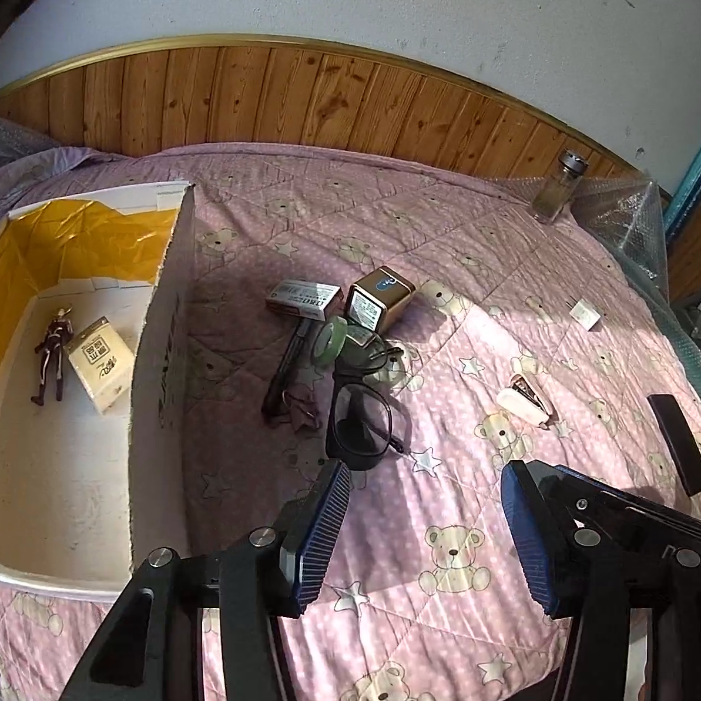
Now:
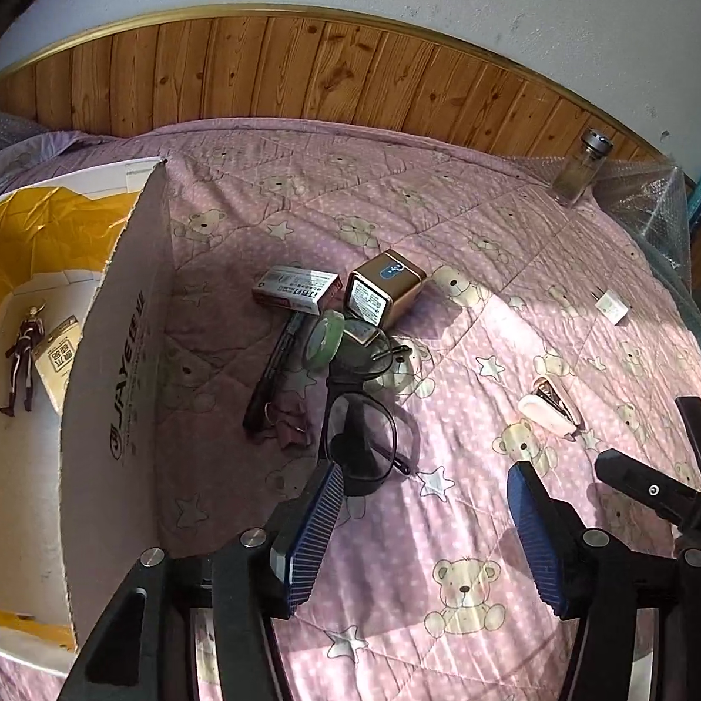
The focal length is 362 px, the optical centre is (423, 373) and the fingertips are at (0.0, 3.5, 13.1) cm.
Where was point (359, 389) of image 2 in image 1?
[360, 381]
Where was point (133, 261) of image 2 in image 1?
[174, 272]
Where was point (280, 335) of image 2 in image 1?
[291, 338]
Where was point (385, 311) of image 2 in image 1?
[381, 317]
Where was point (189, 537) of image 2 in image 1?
[214, 506]
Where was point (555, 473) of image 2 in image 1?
[531, 457]
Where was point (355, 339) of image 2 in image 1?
[355, 342]
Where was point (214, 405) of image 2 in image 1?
[235, 395]
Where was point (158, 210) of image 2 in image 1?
[189, 228]
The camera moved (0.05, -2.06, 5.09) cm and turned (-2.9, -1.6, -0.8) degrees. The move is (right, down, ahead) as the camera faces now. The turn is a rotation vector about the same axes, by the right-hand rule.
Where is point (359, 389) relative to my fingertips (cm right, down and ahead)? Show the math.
In image 1: (360, 381)
Lens distortion: small
Without the rotation = (360, 381) rotated by (2.9, 1.6, 0.8) degrees = (370, 362)
Shift in y = 362 − 389 = -27 px
Pixels from centre = 362 − 373 = -11 px
Depth = (focal length × move down − pixels from centre × move ahead) ÷ shift = (362 × (-2.06) − (-11) × 5.09) ÷ (-27) = (-745.72 − (-55.99)) ÷ (-27) = -689.73 ÷ (-27) = 25.5 cm
Right of the camera = (x − centre x) × depth ÷ focal length = (359 − 423) × 25.5 ÷ 362 = -4.5 cm
Down from the camera = (y − centre y) × depth ÷ focal length = (389 − 373) × 25.5 ÷ 362 = 1.1 cm
Offset = (right, down, depth) − fingertips = (-4.5, 1.1, 25.5) − (0.0, 3.5, 13.1) = (-4.5, -2.4, 12.4) cm
Would the fingertips close on that exact spot? no
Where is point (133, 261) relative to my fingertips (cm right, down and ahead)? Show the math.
In image 1: (174, 272)
Lens distortion: too large to triangulate
Estimated depth ≈ 15.1 cm
Right of the camera ≈ -16.8 cm
Down from the camera ≈ -6.5 cm
Offset = (right, down, depth) − fingertips = (-16.8, -6.5, 15.1) − (0.0, 3.5, 13.1) = (-16.8, -10.0, 2.0) cm
Would the fingertips close on that exact spot? no
